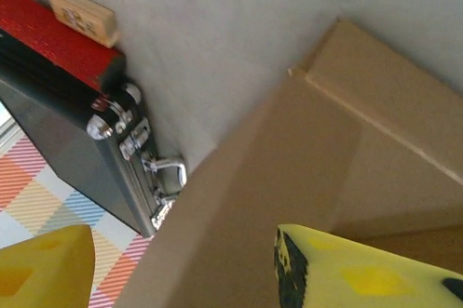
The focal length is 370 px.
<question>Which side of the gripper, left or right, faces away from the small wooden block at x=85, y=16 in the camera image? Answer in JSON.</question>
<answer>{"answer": "right"}</answer>
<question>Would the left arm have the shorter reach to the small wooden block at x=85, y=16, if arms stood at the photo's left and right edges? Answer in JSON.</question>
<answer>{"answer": "yes"}</answer>
